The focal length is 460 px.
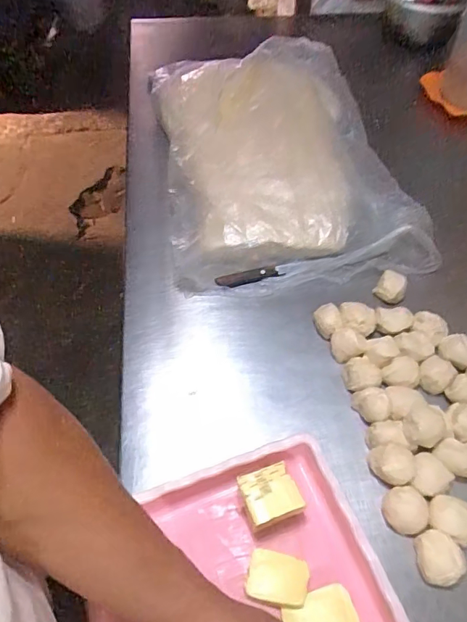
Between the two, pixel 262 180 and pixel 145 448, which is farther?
pixel 262 180

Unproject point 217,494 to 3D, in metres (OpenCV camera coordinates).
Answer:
(-0.017, 0.204, 0.515)

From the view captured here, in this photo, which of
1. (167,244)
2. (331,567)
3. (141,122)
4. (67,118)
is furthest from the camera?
(67,118)

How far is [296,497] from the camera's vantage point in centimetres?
47.6

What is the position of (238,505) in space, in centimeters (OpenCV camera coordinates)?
(0.6, 21.5, 51.1)

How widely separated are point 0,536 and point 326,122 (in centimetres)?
79.8

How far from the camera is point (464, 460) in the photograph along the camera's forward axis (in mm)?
522

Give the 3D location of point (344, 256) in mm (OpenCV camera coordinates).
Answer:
(167, -81, 695)

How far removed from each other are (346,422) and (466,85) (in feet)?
2.456

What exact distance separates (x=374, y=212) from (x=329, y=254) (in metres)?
0.115

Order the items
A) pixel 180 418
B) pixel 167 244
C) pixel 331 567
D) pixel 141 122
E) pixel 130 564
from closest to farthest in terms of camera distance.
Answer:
1. pixel 130 564
2. pixel 331 567
3. pixel 180 418
4. pixel 167 244
5. pixel 141 122

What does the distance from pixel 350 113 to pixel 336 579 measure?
30.15 inches

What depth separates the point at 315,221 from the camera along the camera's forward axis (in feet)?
2.295

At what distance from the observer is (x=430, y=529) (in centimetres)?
48.9

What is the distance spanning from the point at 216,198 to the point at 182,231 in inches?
3.01

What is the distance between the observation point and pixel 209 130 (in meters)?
0.806

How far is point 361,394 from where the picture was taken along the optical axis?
56.8cm

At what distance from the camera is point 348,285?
2.273 feet

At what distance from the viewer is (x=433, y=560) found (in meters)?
0.471

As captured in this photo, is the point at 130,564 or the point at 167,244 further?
the point at 167,244

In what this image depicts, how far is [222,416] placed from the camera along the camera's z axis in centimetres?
58.4

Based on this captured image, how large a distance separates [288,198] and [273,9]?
1.438m
